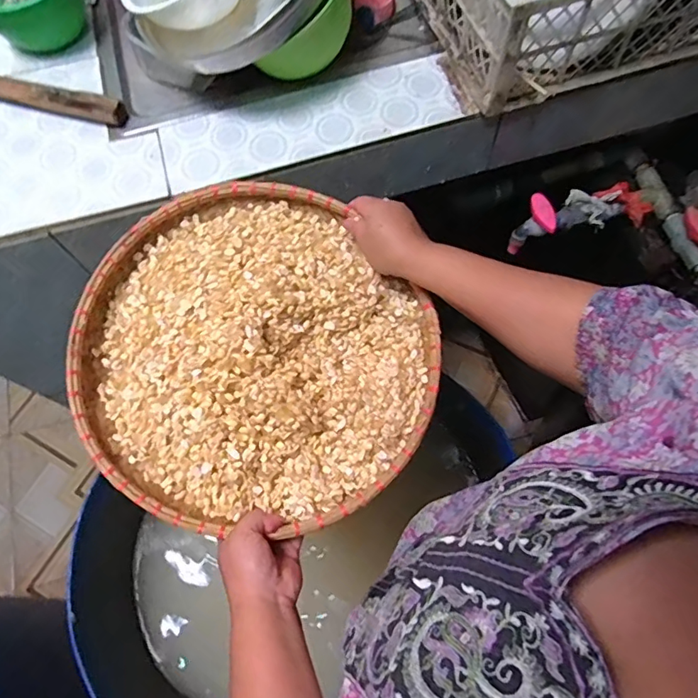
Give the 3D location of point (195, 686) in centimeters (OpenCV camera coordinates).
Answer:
(-25.1, 55.5, 82.6)

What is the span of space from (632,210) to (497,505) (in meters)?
0.606

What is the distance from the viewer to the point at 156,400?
501mm

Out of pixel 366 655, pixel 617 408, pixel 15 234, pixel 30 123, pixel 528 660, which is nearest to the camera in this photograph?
pixel 528 660

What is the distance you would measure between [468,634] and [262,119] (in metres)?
0.569

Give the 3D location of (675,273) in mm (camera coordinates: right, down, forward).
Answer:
(440, -102, 679)

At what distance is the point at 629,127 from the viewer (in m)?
0.703

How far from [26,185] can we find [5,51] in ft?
0.764

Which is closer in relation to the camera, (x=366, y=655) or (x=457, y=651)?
(x=457, y=651)

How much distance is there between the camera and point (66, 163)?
1.946ft

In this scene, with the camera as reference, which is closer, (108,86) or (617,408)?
(617,408)

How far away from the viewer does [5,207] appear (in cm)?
57.0

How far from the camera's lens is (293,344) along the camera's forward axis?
0.543 m

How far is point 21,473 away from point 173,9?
1280mm

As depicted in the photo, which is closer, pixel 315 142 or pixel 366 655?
pixel 366 655

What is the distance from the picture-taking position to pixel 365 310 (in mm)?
561

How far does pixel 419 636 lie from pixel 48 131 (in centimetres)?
67.6

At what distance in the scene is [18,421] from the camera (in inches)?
55.97

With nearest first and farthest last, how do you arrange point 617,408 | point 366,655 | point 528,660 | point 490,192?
point 528,660 < point 366,655 < point 617,408 < point 490,192

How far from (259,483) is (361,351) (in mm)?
176

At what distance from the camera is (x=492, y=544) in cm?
25.5

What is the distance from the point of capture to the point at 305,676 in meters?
0.368

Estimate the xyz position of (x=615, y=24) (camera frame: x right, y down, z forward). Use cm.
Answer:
(28.8, -35.0, 54.4)
